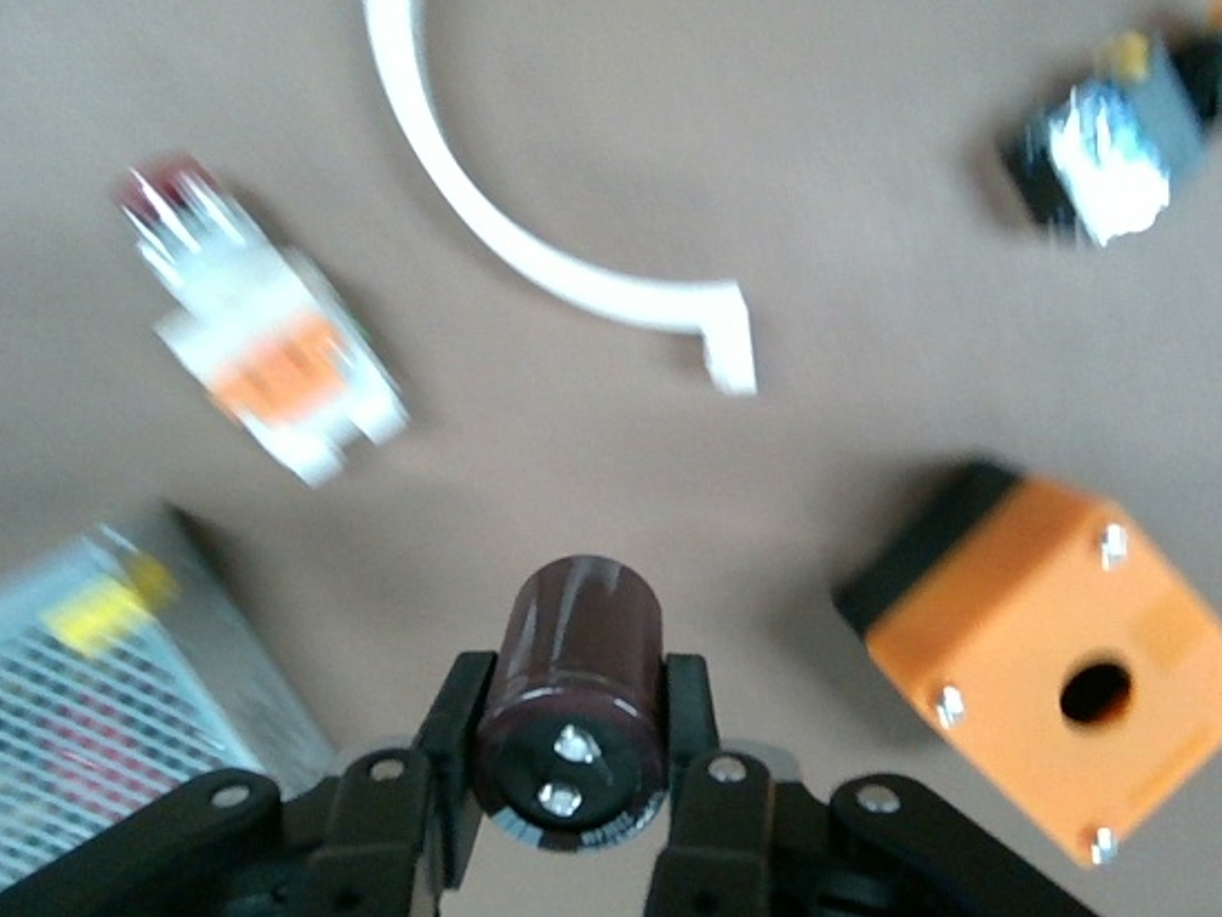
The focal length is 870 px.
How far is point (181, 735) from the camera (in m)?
0.221
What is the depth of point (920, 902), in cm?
9.5
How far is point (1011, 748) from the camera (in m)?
0.223
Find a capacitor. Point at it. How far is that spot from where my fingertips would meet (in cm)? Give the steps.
Where the fingertips would meet: at (578, 736), depth: about 16.4 cm
Capacitor: at (568, 757), depth: about 12.7 cm
Ahead = object depth - fingertip depth = 12.7 - 16.4 = -3.7 cm
Right of the fingertips: about 0.1 cm
Down from the fingertips: about -1.1 cm
Straight-line distance = sqrt(ahead^2 + right^2 + down^2) = sqrt((-3.7)^2 + 0.1^2 + (-1.1)^2) = 3.9 cm
